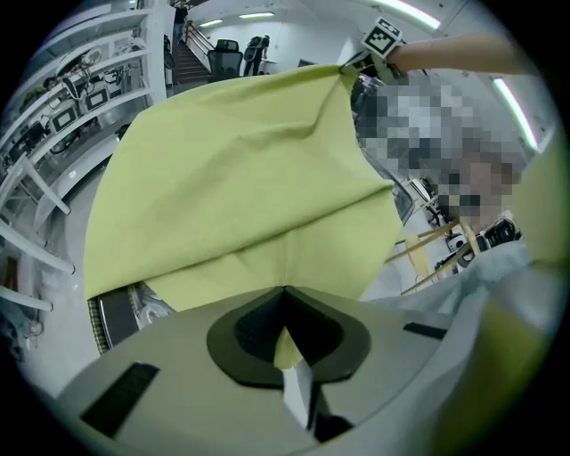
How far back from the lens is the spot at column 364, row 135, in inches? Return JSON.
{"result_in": 87.1}
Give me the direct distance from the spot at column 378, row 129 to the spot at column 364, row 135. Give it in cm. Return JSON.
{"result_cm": 30.3}
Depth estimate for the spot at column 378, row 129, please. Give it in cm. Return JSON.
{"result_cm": 198.2}
